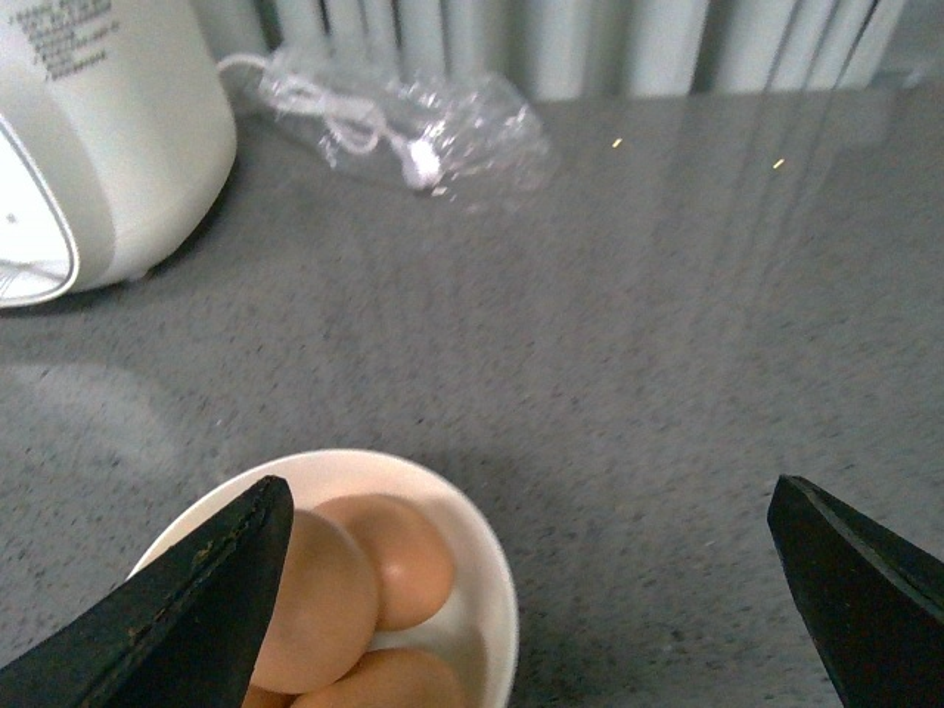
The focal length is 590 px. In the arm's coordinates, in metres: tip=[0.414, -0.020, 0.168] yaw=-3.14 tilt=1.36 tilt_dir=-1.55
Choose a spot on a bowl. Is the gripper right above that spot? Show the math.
Bowl: pixel (474, 633)
Where the gripper would land: (521, 669)
Error right in the image ≈ -0.014 m
Error up in the image ≈ 0.018 m
Image right, in the arm's axes = (cos(yaw), sin(yaw)) = (cos(-3.14), sin(-3.14)) = (-1.000, -0.002)
Image up, in the arm's axes = (-sin(yaw), cos(yaw)) = (0.002, -1.000)
Move = error right × image right + error up × image up = -0.014 × (-1.000, -0.002) + 0.018 × (0.002, -1.000) = (0.014, -0.018) m
New position = tip + move = (0.414, -0.020) + (0.014, -0.018) = (0.428, -0.038) m
Distance to move = √(0.014² + (-0.018)²) = 0.023 m
Lined up (within 0.02 m)? 0.023 ≥ 0.02, so no
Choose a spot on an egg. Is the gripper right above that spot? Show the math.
Egg: pixel (407, 552)
Where the gripper would land: (521, 669)
Error right in the image ≈ -0.034 m
Error up in the image ≈ 0.038 m
Image right, in the arm's axes = (cos(yaw), sin(yaw)) = (cos(-3.14), sin(-3.14)) = (-1.000, -0.002)
Image up, in the arm's axes = (-sin(yaw), cos(yaw)) = (0.002, -1.000)
Move = error right × image right + error up × image up = -0.034 × (-1.000, -0.002) + 0.038 × (0.002, -1.000) = (0.034, -0.038) m
New position = tip + move = (0.414, -0.020) + (0.034, -0.038) = (0.448, -0.058) m
Distance to move = √(0.034² + (-0.038)²) = 0.051 m
Lined up (within 0.02 m)? 0.051 ≥ 0.02, so no
